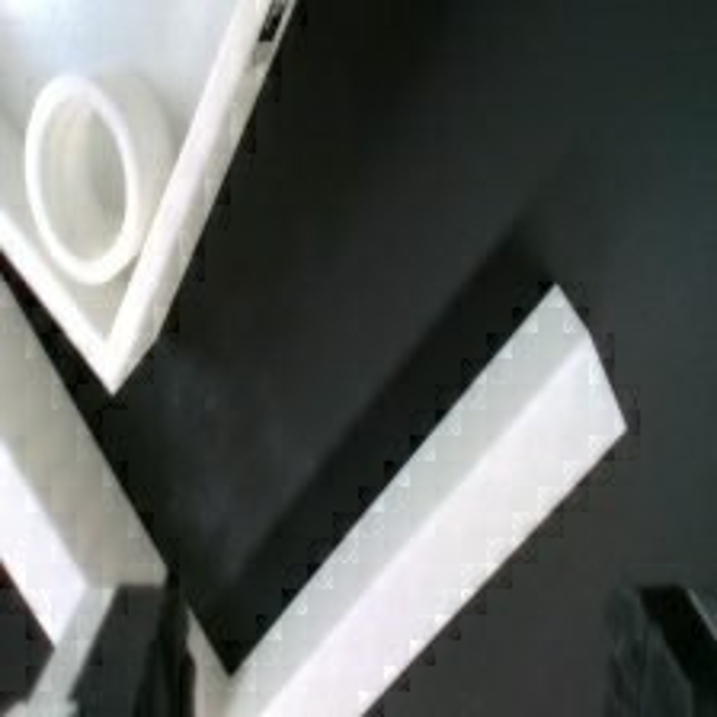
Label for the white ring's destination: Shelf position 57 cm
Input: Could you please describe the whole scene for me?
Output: A white tray corner with a white ring inside it sits at the upper left, above a plain dark surface. Long white bars meet in a V shape lower down, and dark gripper parts can be seen at the bottom edge.
Input: i need the depth for the spot at pixel (x=360, y=308)
Output: 17.1 cm
Input: Given 30 cm, is the point @ (x=91, y=177) nearer the camera than that? Return a boolean.
Output: true
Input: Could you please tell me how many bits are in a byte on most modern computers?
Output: A byte has eight bits on most modern computers.
Input: Please tell me the depth of the white border wall @ (x=449, y=481) as seen from the camera.
Output: 15.3 cm
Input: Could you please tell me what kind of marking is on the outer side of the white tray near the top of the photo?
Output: There is a small dark marking on the side of the white tray.
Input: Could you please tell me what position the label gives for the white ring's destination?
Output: The label gives a shelf position of 57 cm.
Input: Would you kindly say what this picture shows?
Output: The picture shows a close view of a dark surface with white angular pieces on it and a white tray holding a white ring.
